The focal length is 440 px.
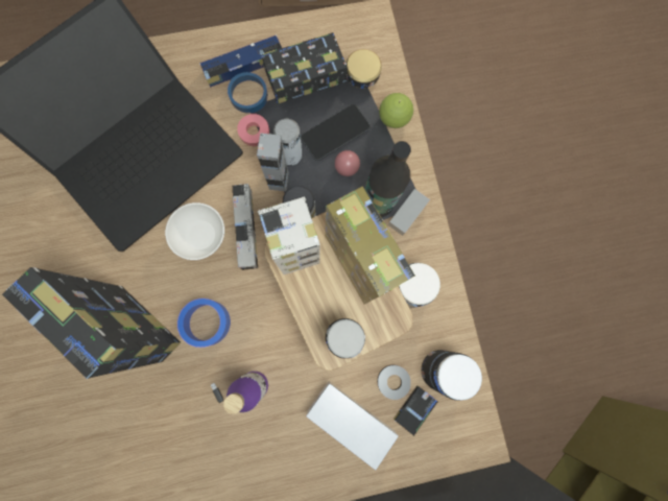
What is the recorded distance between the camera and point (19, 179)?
38.97 inches

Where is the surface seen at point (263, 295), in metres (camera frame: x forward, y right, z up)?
(0.962, -0.155, -0.100)

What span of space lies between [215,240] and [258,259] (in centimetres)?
10.3

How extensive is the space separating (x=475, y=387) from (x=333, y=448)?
32.3cm

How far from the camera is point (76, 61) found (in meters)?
0.887

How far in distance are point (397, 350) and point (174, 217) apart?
0.562m

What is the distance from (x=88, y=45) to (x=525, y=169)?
1.694 meters

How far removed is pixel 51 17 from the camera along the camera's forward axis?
197.6 centimetres

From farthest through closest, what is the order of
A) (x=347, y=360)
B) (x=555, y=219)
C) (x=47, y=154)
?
(x=555, y=219)
(x=47, y=154)
(x=347, y=360)

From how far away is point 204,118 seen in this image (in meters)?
1.016

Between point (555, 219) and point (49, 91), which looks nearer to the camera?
point (49, 91)

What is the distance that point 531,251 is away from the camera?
1858 millimetres

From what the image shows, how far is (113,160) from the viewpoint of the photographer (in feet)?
3.255

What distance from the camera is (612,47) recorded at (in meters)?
2.040

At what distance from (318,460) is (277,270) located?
411mm

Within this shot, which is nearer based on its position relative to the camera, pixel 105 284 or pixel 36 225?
pixel 105 284

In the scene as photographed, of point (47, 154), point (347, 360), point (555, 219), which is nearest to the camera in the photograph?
point (347, 360)

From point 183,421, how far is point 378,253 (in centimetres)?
59.0

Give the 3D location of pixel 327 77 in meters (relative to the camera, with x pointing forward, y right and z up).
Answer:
(1.009, -0.016, 0.398)

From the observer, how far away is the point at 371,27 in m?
1.085

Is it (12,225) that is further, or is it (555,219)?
(555,219)

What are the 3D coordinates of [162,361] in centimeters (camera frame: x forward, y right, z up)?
(92.3, -36.2, -23.4)

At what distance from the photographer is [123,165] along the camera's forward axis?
0.990 metres
